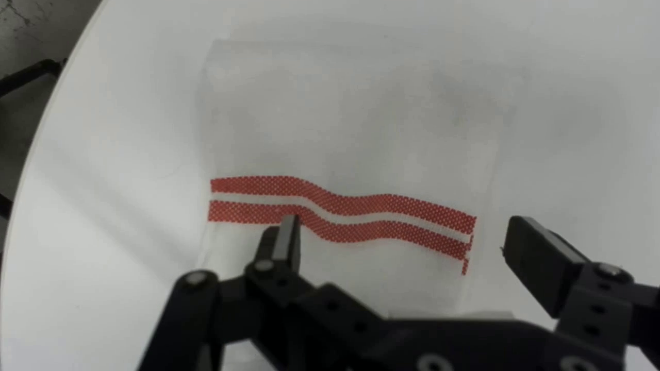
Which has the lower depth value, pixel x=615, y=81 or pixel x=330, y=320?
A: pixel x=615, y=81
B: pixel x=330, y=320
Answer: B: pixel x=330, y=320
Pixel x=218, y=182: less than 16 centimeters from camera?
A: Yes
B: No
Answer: B: No
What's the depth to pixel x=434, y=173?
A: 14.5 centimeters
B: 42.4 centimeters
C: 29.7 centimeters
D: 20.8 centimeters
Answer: D: 20.8 centimeters
